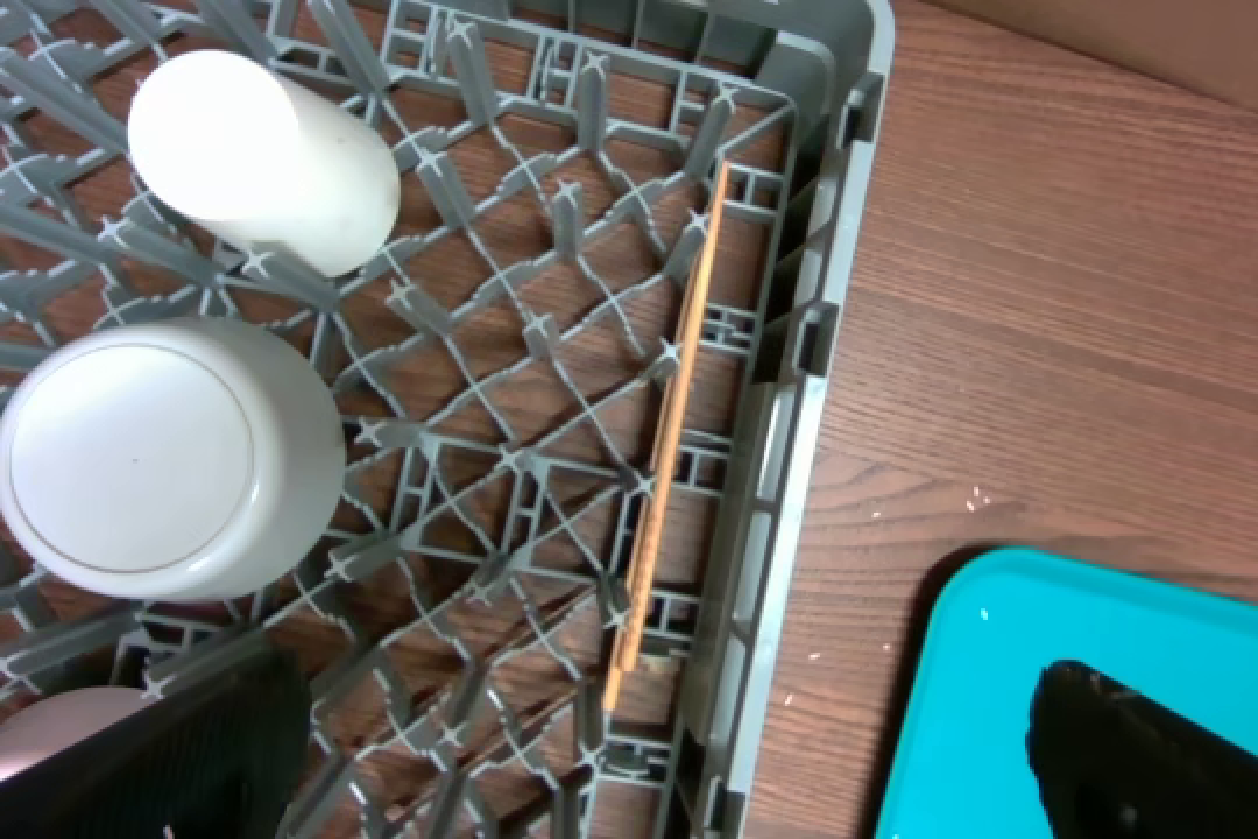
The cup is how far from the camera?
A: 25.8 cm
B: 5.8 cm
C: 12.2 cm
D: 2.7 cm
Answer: A
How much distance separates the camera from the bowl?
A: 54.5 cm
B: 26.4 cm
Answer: B
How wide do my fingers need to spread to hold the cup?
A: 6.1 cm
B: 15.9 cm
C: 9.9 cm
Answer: A
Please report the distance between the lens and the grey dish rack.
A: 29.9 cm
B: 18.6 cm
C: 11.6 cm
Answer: A
